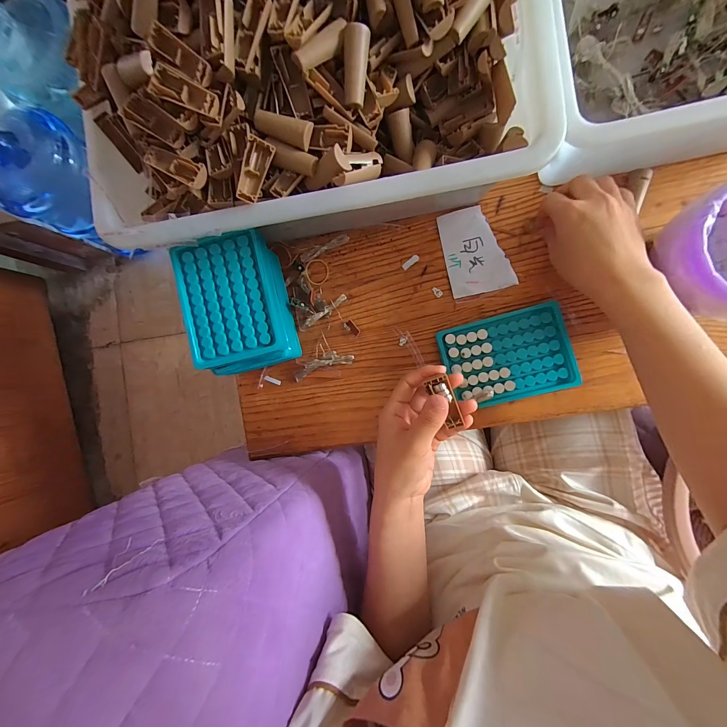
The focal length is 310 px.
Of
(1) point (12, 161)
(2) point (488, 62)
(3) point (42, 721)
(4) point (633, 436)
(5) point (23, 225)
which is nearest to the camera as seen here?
(3) point (42, 721)

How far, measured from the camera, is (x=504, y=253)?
0.354 m

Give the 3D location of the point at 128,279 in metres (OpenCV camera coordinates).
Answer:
(-0.736, -0.263, 0.980)

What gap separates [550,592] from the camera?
0.896ft

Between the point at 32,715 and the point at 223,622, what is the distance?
0.093m

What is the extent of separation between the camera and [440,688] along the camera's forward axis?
0.696 ft

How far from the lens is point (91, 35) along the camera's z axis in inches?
10.04

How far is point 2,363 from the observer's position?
827mm

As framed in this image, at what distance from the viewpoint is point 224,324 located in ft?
1.052

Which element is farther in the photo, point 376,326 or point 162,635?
point 376,326

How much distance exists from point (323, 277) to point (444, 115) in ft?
0.664

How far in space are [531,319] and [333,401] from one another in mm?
245

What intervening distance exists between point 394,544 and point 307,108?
384 mm

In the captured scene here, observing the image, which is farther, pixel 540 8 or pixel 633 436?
pixel 633 436

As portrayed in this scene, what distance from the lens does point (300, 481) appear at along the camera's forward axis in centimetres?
31.2

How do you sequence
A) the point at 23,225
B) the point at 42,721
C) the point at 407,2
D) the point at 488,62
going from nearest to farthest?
the point at 42,721
the point at 407,2
the point at 488,62
the point at 23,225

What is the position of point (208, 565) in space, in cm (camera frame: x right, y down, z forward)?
(-9.4, 12.2, 19.0)

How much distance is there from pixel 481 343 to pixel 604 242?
0.136 m

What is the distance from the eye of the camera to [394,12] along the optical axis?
242 millimetres

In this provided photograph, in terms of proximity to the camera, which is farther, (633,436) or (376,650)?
(633,436)

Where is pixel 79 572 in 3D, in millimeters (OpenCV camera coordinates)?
(-167, 123, 185)

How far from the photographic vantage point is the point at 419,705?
0.205m

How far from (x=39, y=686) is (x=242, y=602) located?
0.315 feet
